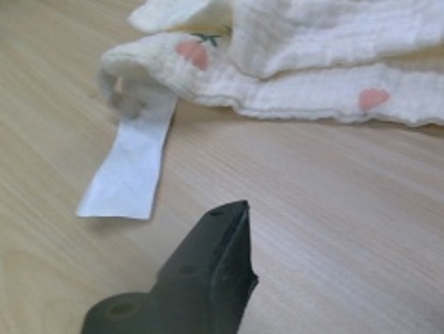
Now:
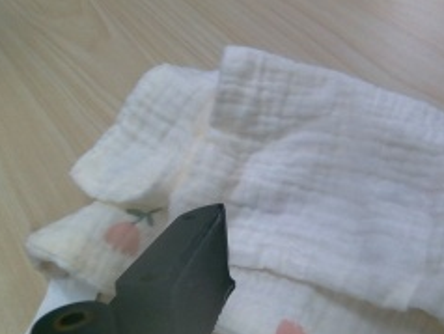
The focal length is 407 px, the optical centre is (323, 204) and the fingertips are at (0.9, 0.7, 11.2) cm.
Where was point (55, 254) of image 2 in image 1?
[133, 55]
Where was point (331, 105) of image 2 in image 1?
out of view
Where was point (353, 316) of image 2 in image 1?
[430, 74]
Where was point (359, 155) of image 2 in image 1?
out of view
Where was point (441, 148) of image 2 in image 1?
out of view
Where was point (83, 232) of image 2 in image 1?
[155, 43]
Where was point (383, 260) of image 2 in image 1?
out of view
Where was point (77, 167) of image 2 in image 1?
[134, 16]
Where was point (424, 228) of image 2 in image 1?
out of view
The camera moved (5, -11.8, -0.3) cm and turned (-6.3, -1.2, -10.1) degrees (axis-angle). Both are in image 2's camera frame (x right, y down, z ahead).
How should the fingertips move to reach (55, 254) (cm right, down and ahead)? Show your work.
In image 1: (133, 55)
Lens distortion: small
With the camera's turn undone = (133, 55) rotated by (6.3, 1.2, 10.1) degrees = (168, -29)
Shift in y = -29 − 254 = -283 px
Pixels from centre = -29 − 204 = -233 px
Depth = (focal length × move down − pixels from centre × move ahead) ÷ shift = (407 × (-11.8) − (-233) × (-0.3)) ÷ (-283) = (-4802.6 − 69.9) ÷ (-283) = -4872.5 ÷ (-283) = 17.2 cm
Right of the camera ≈ -11.5 cm
Down from the camera ≈ 2.1 cm
Offset = (right, down, depth) − fingertips = (-11.5, 2.1, 17.2) − (0.9, 0.7, 11.2) = (-12.4, 1.4, 6.0) cm
Between the fingers? no
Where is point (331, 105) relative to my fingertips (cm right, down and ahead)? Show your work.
In image 1: out of view, so can't triangulate
Estimated depth ≈ 20.2 cm
Right of the camera = (x − centre x) × depth ÷ focal length = (331 − 323) × 20.2 ÷ 407 = 0.4 cm
Down from the camera = (y − centre y) × depth ÷ focal length = (105 − 204) × 20.2 ÷ 407 = -4.9 cm
Offset = (right, down, depth) − fingertips = (0.4, -4.9, 20.2) − (0.9, 0.7, 11.2) = (-0.5, -5.6, 9.0) cm
Between the fingers? no
